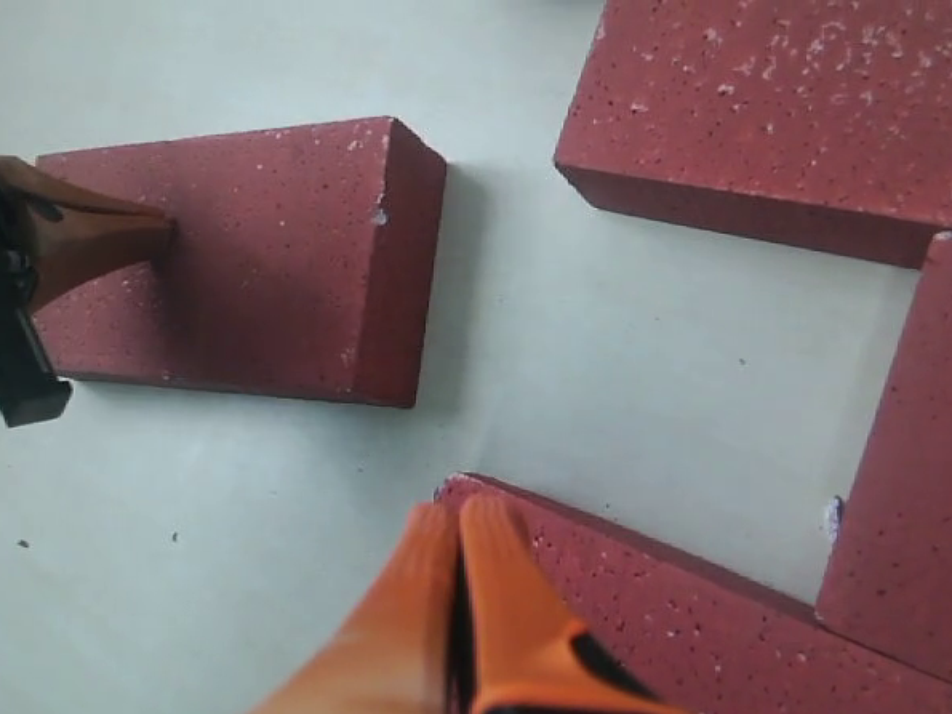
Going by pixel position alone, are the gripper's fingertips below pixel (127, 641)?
No.

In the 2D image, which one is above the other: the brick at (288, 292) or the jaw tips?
In the 2D image, the brick at (288, 292) is above the jaw tips.

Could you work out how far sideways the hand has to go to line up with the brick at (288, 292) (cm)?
That's 7.1 centimetres left.

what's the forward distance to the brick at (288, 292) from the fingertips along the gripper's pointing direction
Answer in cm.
It's 21.5 centimetres.

